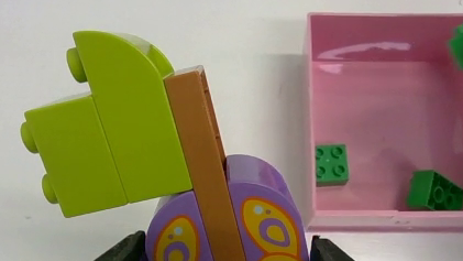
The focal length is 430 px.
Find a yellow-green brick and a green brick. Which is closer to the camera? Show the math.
Yellow-green brick: at (125, 69), depth ≈ 11.1 cm
Green brick: at (330, 155), depth ≈ 36.7 cm
Compare the depths: 11.1 < 36.7
Closer to the camera: yellow-green brick
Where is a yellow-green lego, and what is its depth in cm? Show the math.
Pixel: (81, 181)
Opposite edges: (52, 104), (89, 211)
Size in the image = √((89 - 52)² + (211 - 104)²) = 113 px
True size ≈ 3.1 cm
Distance from the camera = focal length · true size / size in the image = 430 · 3.1 / 113 = 11.8 cm
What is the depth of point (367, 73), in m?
0.407
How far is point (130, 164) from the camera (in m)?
0.119
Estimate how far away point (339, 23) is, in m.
0.354
